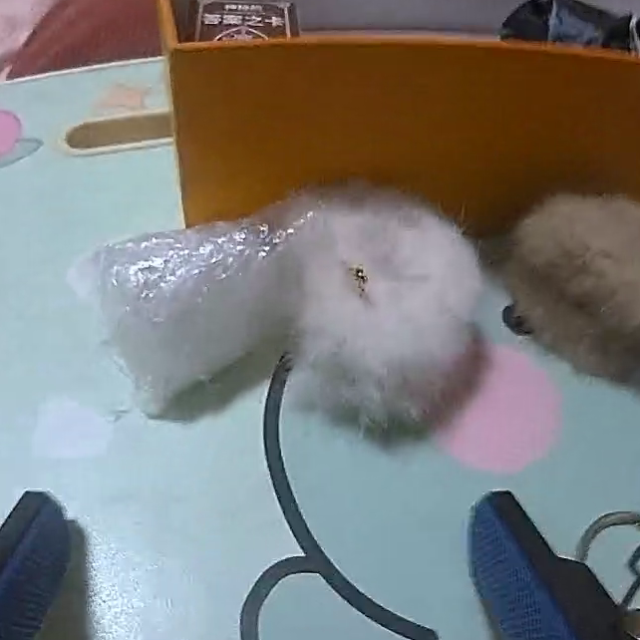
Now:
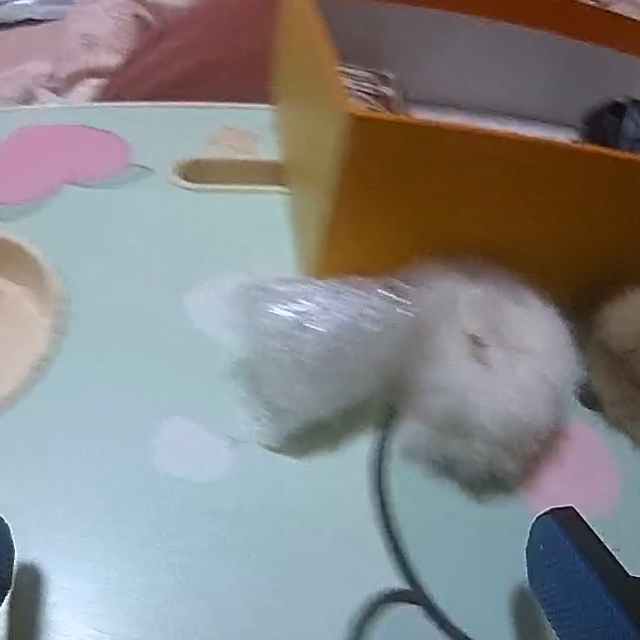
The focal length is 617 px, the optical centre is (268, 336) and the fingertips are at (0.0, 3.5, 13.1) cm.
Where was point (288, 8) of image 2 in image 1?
out of view
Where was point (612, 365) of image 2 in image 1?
[537, 283]
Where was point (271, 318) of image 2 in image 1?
[123, 281]
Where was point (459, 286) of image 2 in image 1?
[336, 216]
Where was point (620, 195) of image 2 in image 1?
[540, 95]
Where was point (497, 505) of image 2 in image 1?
[407, 454]
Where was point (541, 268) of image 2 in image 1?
[457, 186]
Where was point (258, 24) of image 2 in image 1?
out of view
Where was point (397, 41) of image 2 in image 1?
out of view
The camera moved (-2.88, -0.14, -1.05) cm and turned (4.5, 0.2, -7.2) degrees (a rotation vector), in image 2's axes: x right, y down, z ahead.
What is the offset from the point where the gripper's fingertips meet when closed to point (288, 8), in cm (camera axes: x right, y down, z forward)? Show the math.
In image 1: out of view, so can't triangulate
Depth: about 18.6 cm
Right of the camera: about 0.7 cm
Down from the camera: about -11.0 cm
From the fingertips = (right, down, depth) - fingertips = (0.7, -11.0, 18.6) - (0.0, 3.5, 13.1) = (0.7, -14.5, 5.5) cm
Between the fingers? no
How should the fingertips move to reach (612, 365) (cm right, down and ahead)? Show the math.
In image 1: (537, 283)
Lens distortion: too large to triangulate
Depth: about 14.2 cm
Right of the camera: about 8.9 cm
Down from the camera: about 0.7 cm
From the fingertips = (right, down, depth) - fingertips = (8.9, 0.7, 14.2) - (0.0, 3.5, 13.1) = (8.9, -2.8, 1.1) cm
Between the fingers? no
